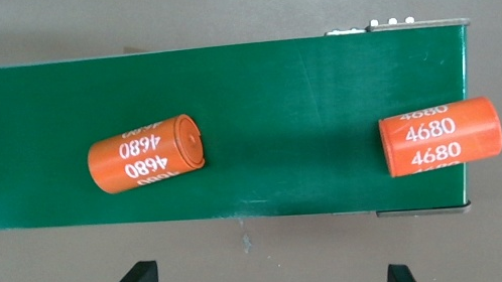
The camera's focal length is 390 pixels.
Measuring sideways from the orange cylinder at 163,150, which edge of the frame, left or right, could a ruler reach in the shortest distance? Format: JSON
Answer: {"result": "left"}
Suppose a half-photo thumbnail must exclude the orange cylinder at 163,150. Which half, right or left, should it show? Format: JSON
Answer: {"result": "right"}
